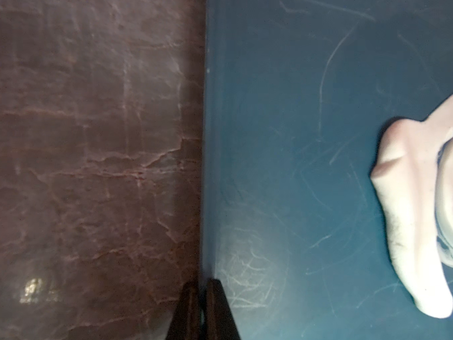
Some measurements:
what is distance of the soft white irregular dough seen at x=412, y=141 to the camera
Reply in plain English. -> The picture puts the soft white irregular dough seen at x=412, y=141 at a depth of 0.11m.
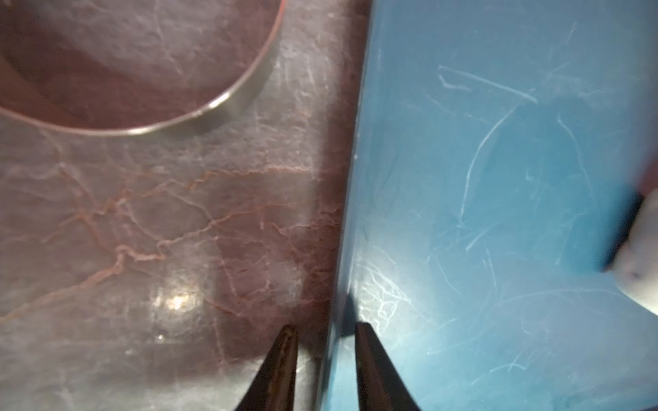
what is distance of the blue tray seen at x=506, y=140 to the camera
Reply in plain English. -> The picture puts the blue tray at a depth of 0.10m.
